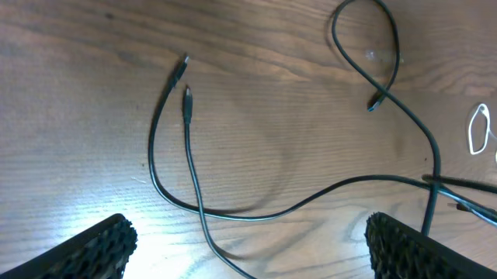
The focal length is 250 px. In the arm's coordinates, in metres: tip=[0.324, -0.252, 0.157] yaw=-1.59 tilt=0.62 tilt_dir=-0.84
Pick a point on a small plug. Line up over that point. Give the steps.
Small plug: at (187, 96)
Going straight down, the gripper lands at: (169, 167)
Error right in the picture ≈ 0.017 m
Error up in the picture ≈ 0.068 m
Picture right, in the arm's axes = (cos(yaw), sin(yaw)) = (cos(-1.59), sin(-1.59)) = (-0.019, -1.000)
Picture up, in the arm's axes = (-sin(yaw), cos(yaw)) = (1.000, -0.019)
Move = error right × picture right + error up × picture up = 0.017 × (-0.019, -1.000) + 0.068 × (1.000, -0.019) = (0.068, -0.018) m
Target = tip + move = (0.324, -0.252) + (0.068, -0.018) = (0.392, -0.270) m
Length of the move = √(0.068² + (-0.018)²) = 0.070 m
Lined up already (within 0.02 m)? 0.070 ≥ 0.02, so no
